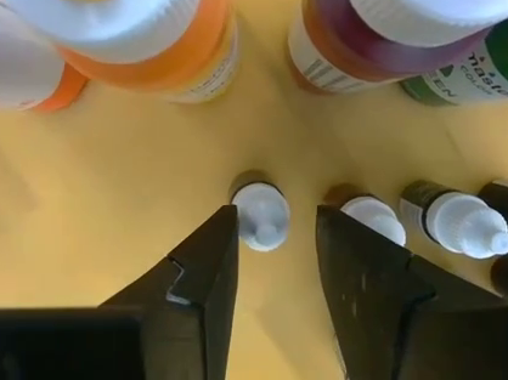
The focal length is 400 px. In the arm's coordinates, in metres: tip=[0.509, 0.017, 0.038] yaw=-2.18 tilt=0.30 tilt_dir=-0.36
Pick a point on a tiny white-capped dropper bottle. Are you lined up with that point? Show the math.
Tiny white-capped dropper bottle: at (259, 210)
Where the gripper would land: (284, 218)
Error right in the image ≈ -0.008 m
Error up in the image ≈ 0.002 m
Image right, in the arm's axes = (cos(yaw), sin(yaw)) = (cos(-2.18), sin(-2.18)) = (-0.572, -0.820)
Image up, in the arm's axes = (-sin(yaw), cos(yaw)) = (0.820, -0.572)
Move = error right × image right + error up × image up = -0.008 × (-0.572, -0.820) + 0.002 × (0.820, -0.572) = (0.006, 0.005) m
New position = tip + move = (0.509, 0.017) + (0.006, 0.005) = (0.515, 0.022) m
Length of the move = √(0.006² + 0.005²) = 0.008 m
Lined up (within 0.02 m)? 0.008 < 0.02, so yes
